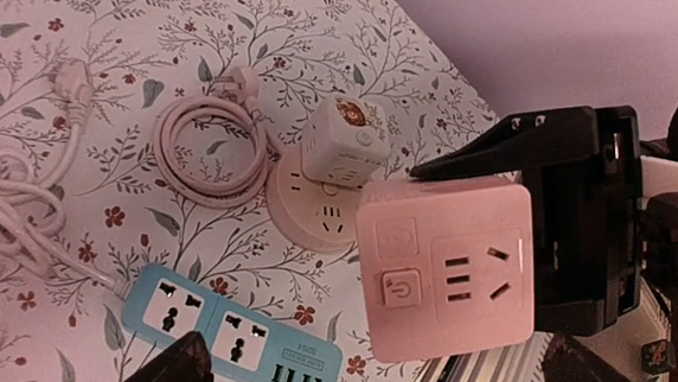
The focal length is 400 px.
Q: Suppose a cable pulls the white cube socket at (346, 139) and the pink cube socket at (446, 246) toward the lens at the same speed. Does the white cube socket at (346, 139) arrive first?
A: no
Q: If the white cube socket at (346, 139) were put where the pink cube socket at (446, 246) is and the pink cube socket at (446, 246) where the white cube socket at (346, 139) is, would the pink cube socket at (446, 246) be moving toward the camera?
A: no
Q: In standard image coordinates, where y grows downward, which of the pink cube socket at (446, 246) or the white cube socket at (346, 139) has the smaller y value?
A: the white cube socket
